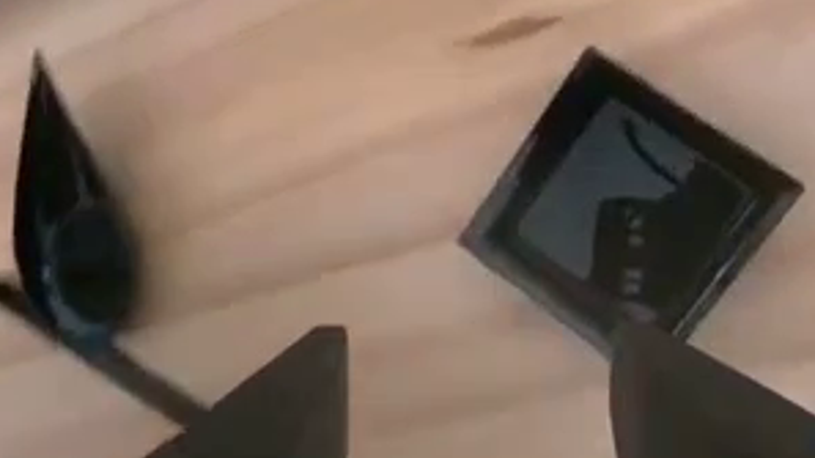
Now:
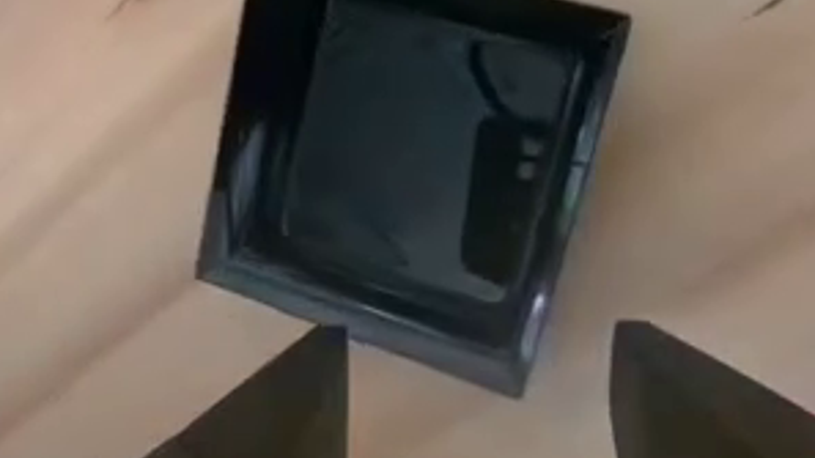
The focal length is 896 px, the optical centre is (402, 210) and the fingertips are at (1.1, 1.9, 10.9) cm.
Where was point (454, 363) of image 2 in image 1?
[607, 353]
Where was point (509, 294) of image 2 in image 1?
[658, 320]
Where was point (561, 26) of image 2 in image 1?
[756, 175]
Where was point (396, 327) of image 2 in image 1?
[576, 318]
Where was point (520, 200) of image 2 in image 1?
[681, 265]
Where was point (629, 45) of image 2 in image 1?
[797, 204]
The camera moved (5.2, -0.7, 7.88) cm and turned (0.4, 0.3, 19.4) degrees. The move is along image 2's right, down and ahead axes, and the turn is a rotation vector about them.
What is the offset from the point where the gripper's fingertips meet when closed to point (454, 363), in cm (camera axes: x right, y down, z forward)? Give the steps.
In image 1: (607, 353)
Lens distortion: small
Corrected for the turn = (607, 353) rotated by (-0.4, -0.3, -19.4) degrees = (639, 284)
Disparity in x = 639 - 454 = 185 px
Pixels from centre = 639 - 402 = 237 px
Depth = (focal length * move right - pixels from centre * move ahead) / disparity = (896 * 5.2 - 237 * 7.88) / 185 = (4659.2 - 1867.56) / 185 = 2791.64 / 185 = 15.1 cm
Right of the camera = (x - centre x) * depth / focal length = (454 - 402) * 15.1 / 896 = 0.9 cm
Down from the camera = (y - centre y) * depth / focal length = (363 - 210) * 15.1 / 896 = 2.6 cm
From the fingertips = (right, down, depth) - fingertips = (0.9, 2.6, 15.1) - (1.1, 1.9, 10.9) = (-0.2, 0.7, 4.2) cm
Between the fingers? no
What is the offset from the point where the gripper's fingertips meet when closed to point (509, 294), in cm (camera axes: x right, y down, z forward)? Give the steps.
In image 1: (658, 320)
Lens distortion: small
Corrected for the turn = (658, 320) rotated by (-0.4, -0.3, -19.4) degrees = (676, 236)
Disparity in x = 676 - 509 = 167 px
Pixels from centre = 676 - 402 = 274 px
Depth = (focal length * move right - pixels from centre * move ahead) / disparity = (896 * 5.2 - 274 * 7.88) / 167 = (4659.2 - 2159.12) / 167 = 2500.08 / 167 = 15.0 cm
Right of the camera = (x - centre x) * depth / focal length = (509 - 402) * 15.0 / 896 = 1.8 cm
Down from the camera = (y - centre y) * depth / focal length = (294 - 210) * 15.0 / 896 = 1.4 cm
From the fingertips = (right, down, depth) - fingertips = (1.8, 1.4, 15.0) - (1.1, 1.9, 10.9) = (0.7, -0.5, 4.1) cm
Between the fingers? no
